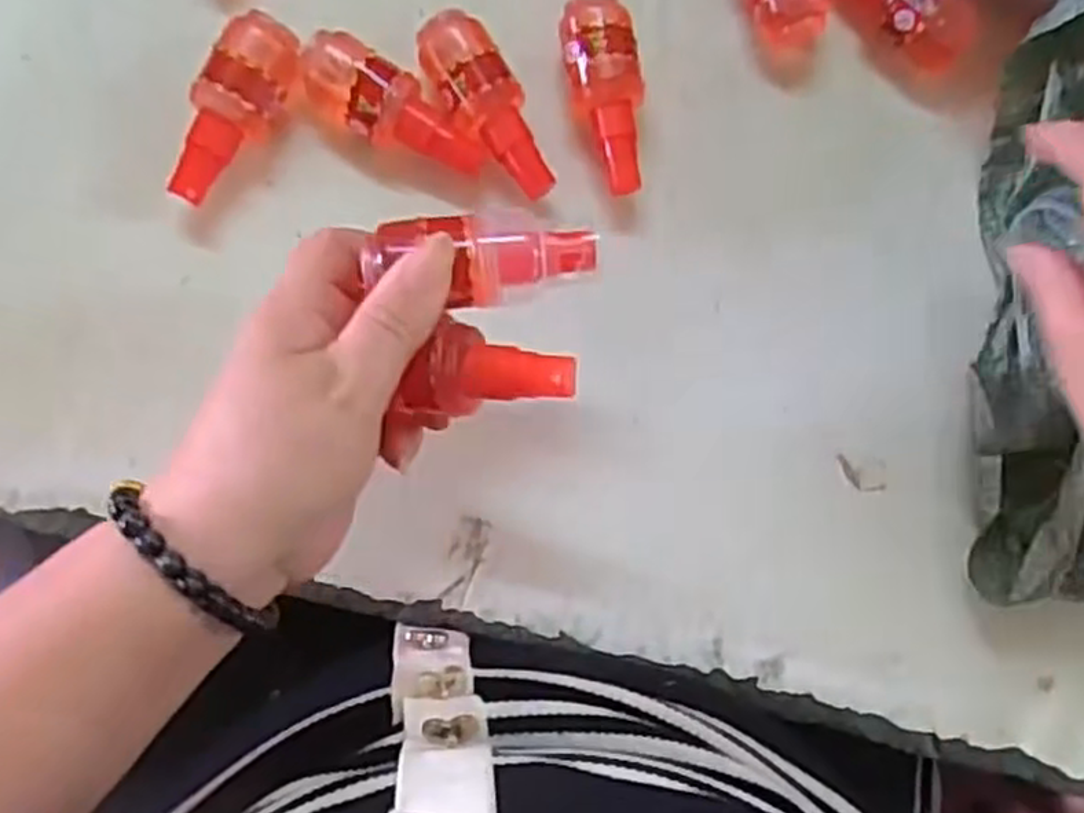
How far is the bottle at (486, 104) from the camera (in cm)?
38.6
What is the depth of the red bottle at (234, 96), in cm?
37.3
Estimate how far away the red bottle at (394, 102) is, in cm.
38.2
